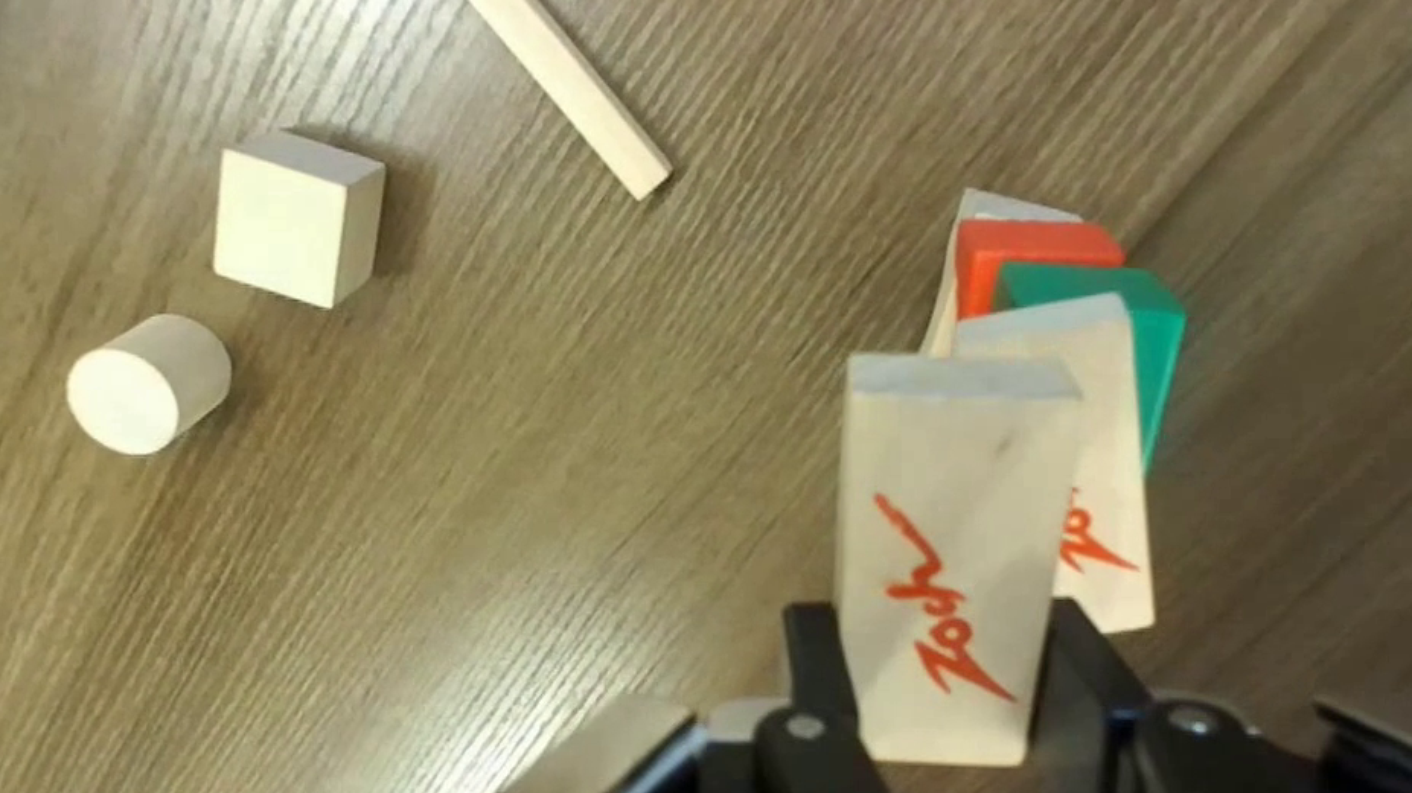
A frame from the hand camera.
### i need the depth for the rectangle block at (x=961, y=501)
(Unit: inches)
About 5.9 in

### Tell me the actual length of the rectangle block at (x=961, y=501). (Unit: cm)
About 6.1 cm

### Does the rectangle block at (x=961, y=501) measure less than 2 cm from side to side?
No

